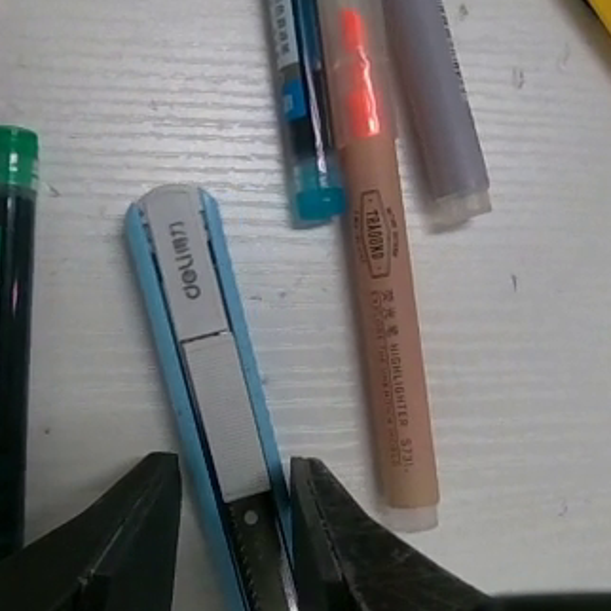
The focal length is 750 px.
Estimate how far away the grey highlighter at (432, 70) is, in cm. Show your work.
True size: about 1.2 cm
Edges: (397, 80), (457, 64)
Size in pixels = sqrt((457 - 397)^2 + (80 - 64)^2) = 62 px
Distance = focal length * true size / size in pixels = 750 * 1.2 / 62 = 14.5 cm
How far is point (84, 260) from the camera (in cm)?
14.4
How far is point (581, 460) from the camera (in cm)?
16.7
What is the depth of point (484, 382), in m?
0.161
